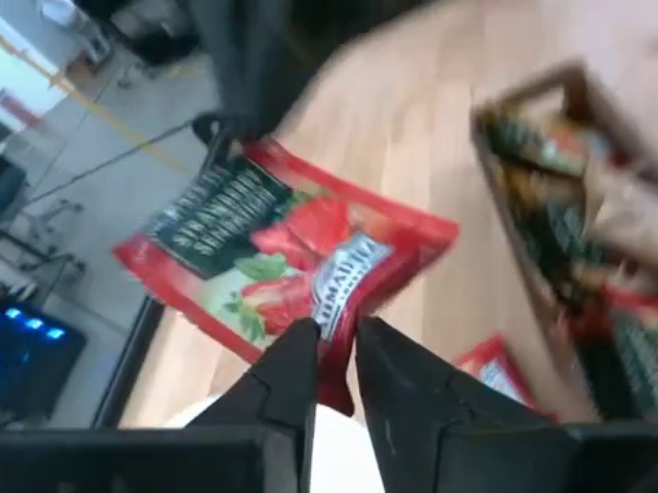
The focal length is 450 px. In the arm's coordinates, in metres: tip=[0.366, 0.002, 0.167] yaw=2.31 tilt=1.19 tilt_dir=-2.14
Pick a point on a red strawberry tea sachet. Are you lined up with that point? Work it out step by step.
Red strawberry tea sachet: pixel (287, 240)
Where the gripper would land if lowered vertically: (331, 328)
Error right in the picture ≈ -0.007 m
Error up in the picture ≈ 0.027 m
Picture right, in the arm's axes = (cos(yaw), sin(yaw)) = (cos(2.31), sin(2.31)) = (-0.674, 0.739)
Picture up, in the arm's axes = (-sin(yaw), cos(yaw)) = (-0.739, -0.674)
Move = error right * picture right + error up * picture up = -0.007 * (-0.674, 0.739) + 0.027 * (-0.739, -0.674) = (-0.015, -0.023) m
Target = tip + move = (0.366, 0.002) + (-0.015, -0.023) = (0.351, -0.021) m
Length of the move = sqrt((-0.015)^2 + (-0.023)^2) = 0.027 m
Lined up (within 0.02 m)? 0.027 >= 0.02, so no
